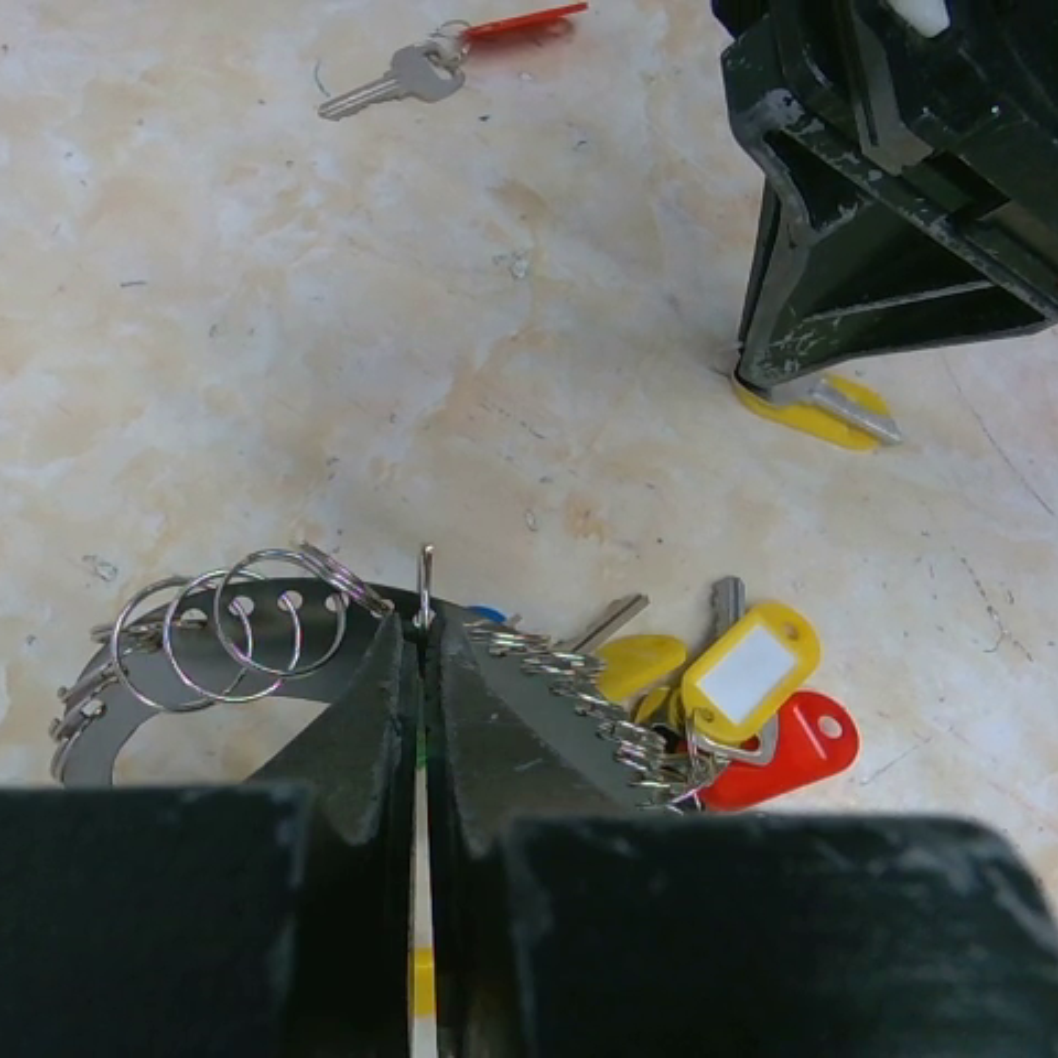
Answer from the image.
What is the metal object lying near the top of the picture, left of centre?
A key with a red tag
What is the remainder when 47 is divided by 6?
The remainder is 5, because 6 times 7 is 42 and 47 minus 42 is 5.
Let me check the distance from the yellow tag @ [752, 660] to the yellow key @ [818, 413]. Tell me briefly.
approx 3.4 inches
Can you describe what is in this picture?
Dark gripper jaws reach over a pale marbled surface with keys on red and yellow tags and a curved dark holder lined with metal rings.
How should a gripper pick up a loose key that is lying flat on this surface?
Pinch it by its tag or ring, which is easier to grip than the thin flat blade.
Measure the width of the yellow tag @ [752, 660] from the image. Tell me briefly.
Maybe 0.9 inches.
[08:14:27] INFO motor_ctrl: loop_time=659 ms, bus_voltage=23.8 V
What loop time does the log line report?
The log line reports a loop time of 659 ms.
